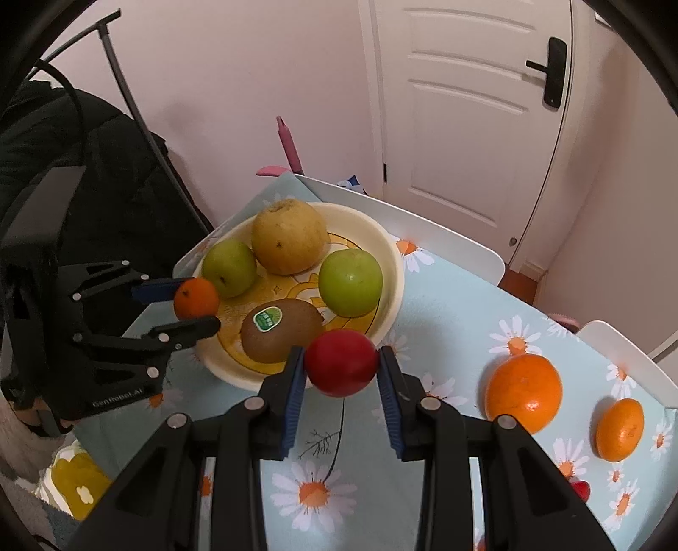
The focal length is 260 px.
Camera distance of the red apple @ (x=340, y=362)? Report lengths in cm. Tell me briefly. 10.6 centimetres.
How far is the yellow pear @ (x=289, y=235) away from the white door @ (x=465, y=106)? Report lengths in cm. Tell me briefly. They're about 94.3 centimetres apart.
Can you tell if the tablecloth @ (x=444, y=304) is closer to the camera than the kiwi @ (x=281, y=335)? No
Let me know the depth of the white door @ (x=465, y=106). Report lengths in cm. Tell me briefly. That's 69.6 centimetres.
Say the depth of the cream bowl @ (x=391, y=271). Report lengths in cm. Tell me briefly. Looks like 20.1 centimetres.
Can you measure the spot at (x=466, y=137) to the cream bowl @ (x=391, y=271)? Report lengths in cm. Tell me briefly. 94.3 centimetres
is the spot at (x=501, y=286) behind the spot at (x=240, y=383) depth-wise Yes
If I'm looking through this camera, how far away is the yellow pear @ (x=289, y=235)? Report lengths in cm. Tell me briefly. 20.4 centimetres or so.
